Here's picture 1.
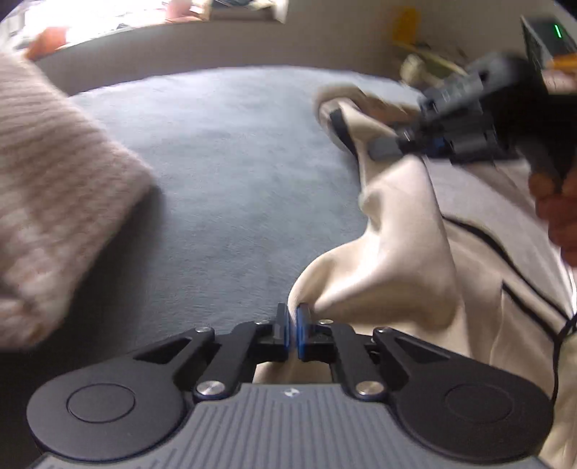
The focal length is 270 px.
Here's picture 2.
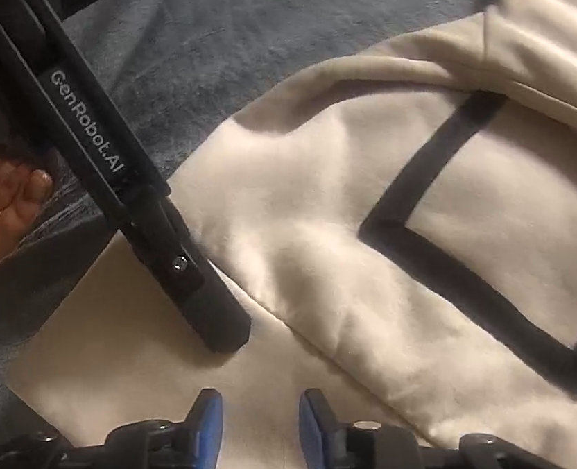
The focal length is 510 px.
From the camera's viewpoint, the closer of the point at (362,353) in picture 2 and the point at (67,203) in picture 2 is the point at (362,353) in picture 2.
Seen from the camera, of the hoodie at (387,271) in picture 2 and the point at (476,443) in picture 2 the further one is the hoodie at (387,271) in picture 2.
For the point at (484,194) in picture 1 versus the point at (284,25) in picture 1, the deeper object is the point at (284,25) in picture 1.
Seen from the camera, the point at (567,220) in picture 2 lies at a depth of 211mm.
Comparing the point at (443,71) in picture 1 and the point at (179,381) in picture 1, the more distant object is the point at (443,71) in picture 1.
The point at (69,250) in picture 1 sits 133mm from the camera.
